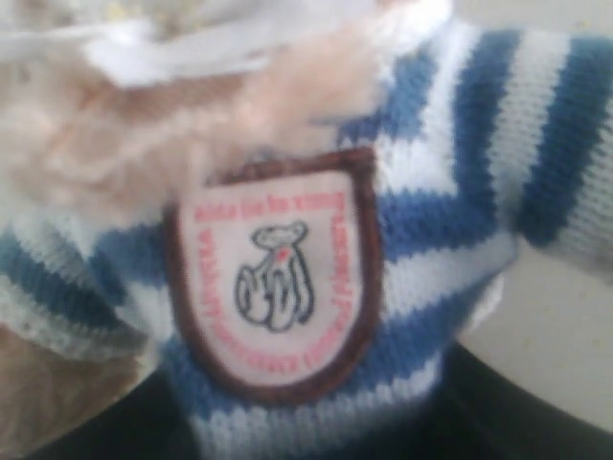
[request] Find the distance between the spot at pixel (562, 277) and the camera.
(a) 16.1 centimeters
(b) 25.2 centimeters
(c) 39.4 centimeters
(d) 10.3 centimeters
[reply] (a)
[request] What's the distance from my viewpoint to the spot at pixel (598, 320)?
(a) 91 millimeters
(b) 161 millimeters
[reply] (b)
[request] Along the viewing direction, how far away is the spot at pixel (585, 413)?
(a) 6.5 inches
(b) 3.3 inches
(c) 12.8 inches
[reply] (a)
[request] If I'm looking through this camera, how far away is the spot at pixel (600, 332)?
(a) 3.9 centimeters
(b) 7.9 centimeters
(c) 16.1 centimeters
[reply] (c)
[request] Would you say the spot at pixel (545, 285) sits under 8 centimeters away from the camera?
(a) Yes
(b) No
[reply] (b)
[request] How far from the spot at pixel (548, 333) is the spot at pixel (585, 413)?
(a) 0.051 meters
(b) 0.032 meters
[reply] (b)
